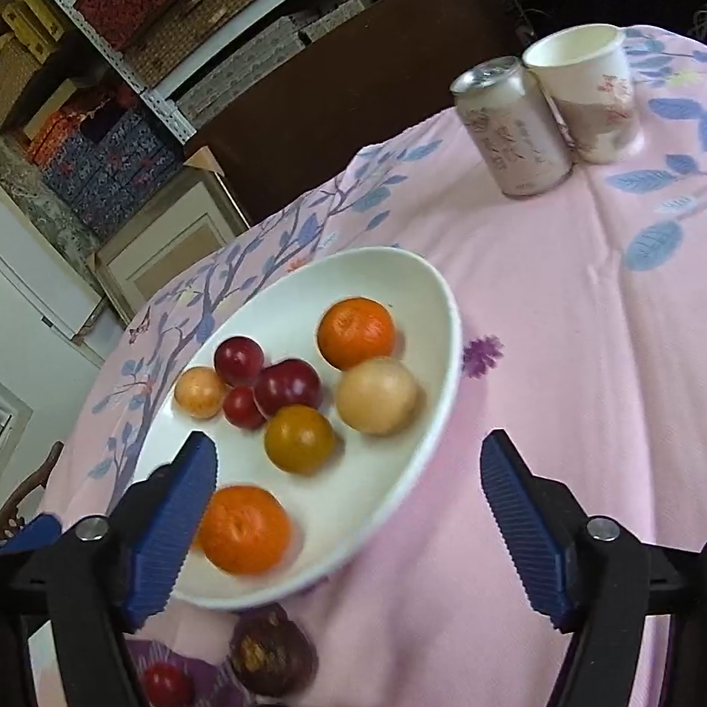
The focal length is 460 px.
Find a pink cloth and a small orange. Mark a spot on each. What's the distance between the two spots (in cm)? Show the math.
Pink cloth: at (703, 334), depth ≈ 15.3 cm
Small orange: at (357, 331), depth ≈ 25.2 cm
Offset in the image plane ≈ 14.7 cm
Depth offset = 25.2 − 15.3 = 9.9 cm
Total distance = √(offset in the image plane² + depth offset²) = √(14.7² + 9.9²) = 17.7 cm
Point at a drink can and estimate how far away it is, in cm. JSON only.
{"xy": [505, 113], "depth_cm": 26.2}
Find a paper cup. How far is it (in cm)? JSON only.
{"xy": [579, 67], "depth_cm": 21.9}
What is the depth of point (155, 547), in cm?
7.5
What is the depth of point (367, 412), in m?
0.212
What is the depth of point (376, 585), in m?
0.180
